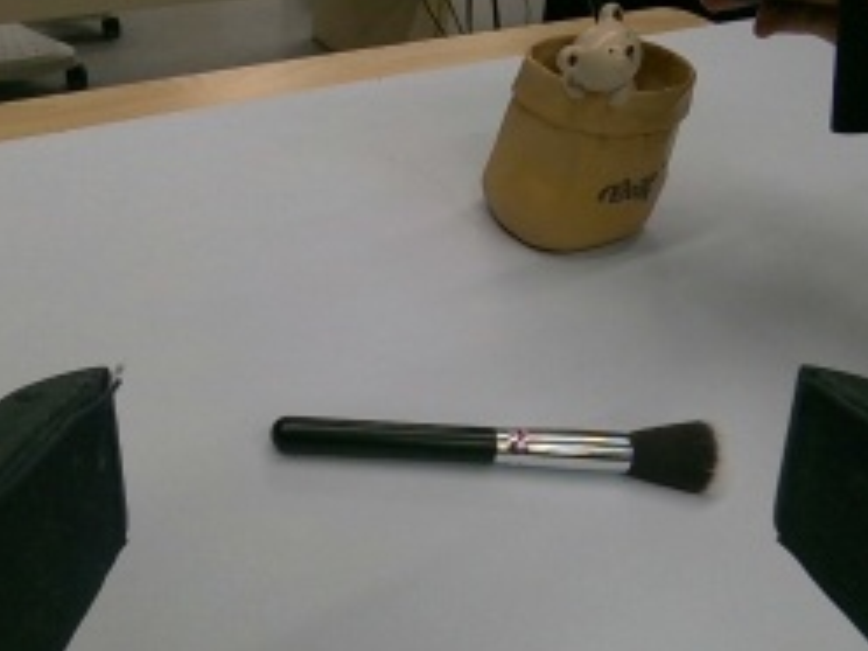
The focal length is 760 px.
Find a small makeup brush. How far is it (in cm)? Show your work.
Position in the image: (663, 453)
Opposite edges: (284, 452), (715, 456)
Apparent span = √((715 - 284)² + (456 - 452)²) = 431 px
Real span ≈ 14.3 cm
Depth = focal length × real span / apparent span = 760 × 14.3 / 431 = 25.2 cm
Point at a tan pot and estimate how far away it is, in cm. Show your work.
Position in the image: (579, 155)
Opposite edges: (504, 115), (666, 169)
Apparent span = √((666 - 504)² + (169 - 115)²) = 171 px
Real span ≈ 7.7 cm
Depth = focal length × real span / apparent span = 760 × 7.7 / 171 = 34.2 cm
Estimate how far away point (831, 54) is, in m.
0.59
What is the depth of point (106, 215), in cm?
35.4
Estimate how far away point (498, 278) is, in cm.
33.8
